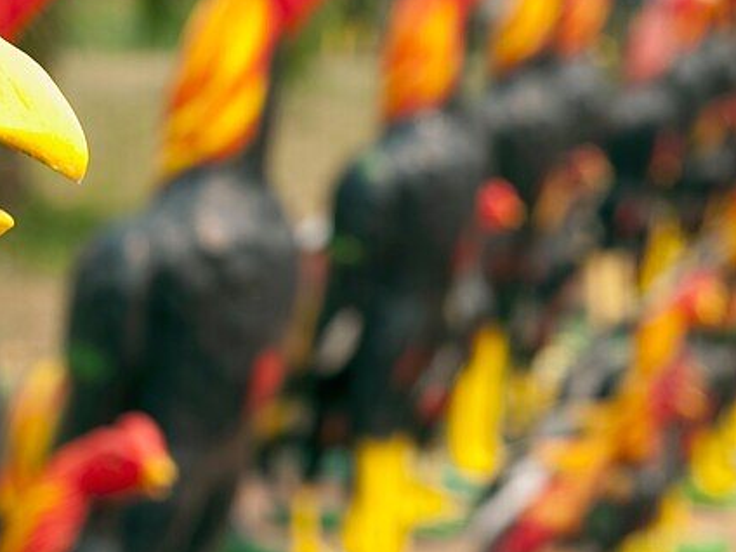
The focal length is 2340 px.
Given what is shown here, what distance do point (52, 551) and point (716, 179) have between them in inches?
268

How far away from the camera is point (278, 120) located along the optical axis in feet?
14.9

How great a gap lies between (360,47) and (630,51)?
8.88m

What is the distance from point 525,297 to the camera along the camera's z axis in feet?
26.5

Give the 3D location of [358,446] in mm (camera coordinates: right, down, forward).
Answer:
(-26, 467, 6389)

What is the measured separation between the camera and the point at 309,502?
702 cm

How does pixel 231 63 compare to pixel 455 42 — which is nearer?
pixel 231 63

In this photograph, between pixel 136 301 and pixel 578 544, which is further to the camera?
pixel 578 544

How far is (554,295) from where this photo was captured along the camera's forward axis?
8263mm

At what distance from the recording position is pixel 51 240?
12.4 metres

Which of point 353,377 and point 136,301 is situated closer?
point 136,301

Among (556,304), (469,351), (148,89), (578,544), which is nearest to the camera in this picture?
(578,544)

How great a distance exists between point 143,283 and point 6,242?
813cm

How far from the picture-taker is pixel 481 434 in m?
8.21

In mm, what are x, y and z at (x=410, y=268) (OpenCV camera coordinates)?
(111, -21, 6149)

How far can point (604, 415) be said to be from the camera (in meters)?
6.31

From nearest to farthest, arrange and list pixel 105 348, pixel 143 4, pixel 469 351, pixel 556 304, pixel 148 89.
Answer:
1. pixel 105 348
2. pixel 469 351
3. pixel 556 304
4. pixel 143 4
5. pixel 148 89

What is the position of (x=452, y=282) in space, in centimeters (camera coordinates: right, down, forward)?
(22, 2, 627)

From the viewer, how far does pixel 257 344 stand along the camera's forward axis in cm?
427

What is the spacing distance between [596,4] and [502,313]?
4.03ft

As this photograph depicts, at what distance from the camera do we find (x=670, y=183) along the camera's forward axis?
953 centimetres

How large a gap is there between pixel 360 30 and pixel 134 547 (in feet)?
43.7

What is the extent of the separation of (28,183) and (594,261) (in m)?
4.05
